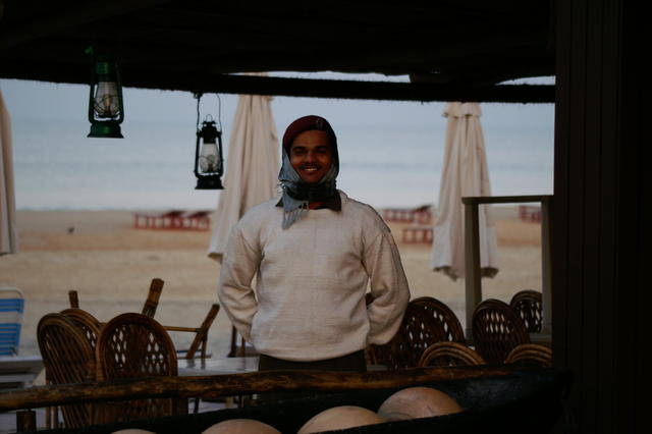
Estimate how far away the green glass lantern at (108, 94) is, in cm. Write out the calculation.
Edge pixels: (107, 60), (105, 138)
Real size ≈ 26.2 cm
Size in the image = √((107 − 105)² + (138 − 60)²) = 78 px
Focal length ≈ 2710 px
Distance = focal length × real size ÷ size in the image = 2710 × 26.2 ÷ 78 = 910.3 cm
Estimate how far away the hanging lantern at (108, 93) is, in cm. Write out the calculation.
Edge pixels: (107, 59), (105, 138)
Real size ≈ 26.5 cm
Size in the image = √((107 − 105)² + (138 − 59)²) = 79 px
Distance = focal length × real size ÷ size in the image = 2710 × 26.5 ÷ 79 = 909.1 cm
